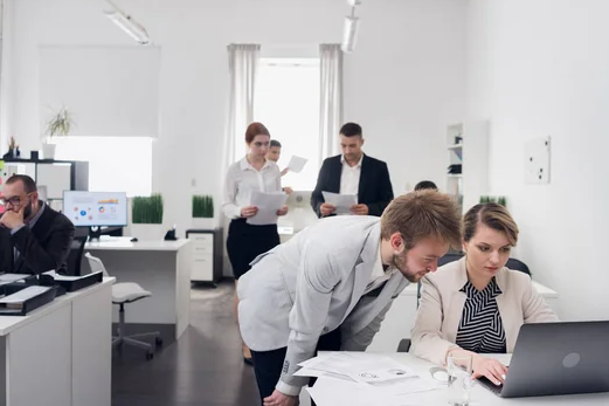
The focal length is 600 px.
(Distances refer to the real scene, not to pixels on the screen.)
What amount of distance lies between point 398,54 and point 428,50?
41 centimetres

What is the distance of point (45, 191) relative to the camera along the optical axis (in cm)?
660

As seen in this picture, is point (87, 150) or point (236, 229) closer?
point (236, 229)

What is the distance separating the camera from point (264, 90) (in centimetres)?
831

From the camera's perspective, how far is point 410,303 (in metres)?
3.52

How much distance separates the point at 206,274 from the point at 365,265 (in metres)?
6.05

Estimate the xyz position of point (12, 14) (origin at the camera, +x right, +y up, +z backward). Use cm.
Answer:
(-399, 257, -813)

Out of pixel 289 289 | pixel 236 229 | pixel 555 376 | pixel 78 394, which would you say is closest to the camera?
pixel 555 376

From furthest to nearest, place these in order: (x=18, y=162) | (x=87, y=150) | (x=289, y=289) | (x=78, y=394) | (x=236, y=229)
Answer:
(x=87, y=150)
(x=18, y=162)
(x=236, y=229)
(x=78, y=394)
(x=289, y=289)

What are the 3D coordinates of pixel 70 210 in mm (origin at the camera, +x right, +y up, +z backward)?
(-2114, -63, -5393)

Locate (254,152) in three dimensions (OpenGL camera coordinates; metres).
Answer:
(-0.37, 0.37, -4.33)

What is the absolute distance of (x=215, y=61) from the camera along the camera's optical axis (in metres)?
8.15

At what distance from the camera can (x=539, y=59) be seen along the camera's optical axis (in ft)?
16.0

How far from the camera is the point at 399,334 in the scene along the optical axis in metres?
3.54

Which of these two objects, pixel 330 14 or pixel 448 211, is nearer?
pixel 448 211

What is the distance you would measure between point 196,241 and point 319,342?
5.60 m

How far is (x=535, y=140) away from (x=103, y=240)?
3840 millimetres

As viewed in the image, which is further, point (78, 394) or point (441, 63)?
point (441, 63)

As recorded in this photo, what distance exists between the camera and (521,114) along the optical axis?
5.35 metres

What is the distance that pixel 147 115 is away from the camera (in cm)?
814

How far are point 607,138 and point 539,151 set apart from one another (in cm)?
125

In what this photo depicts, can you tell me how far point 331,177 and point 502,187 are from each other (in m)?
2.38

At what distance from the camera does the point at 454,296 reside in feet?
7.04
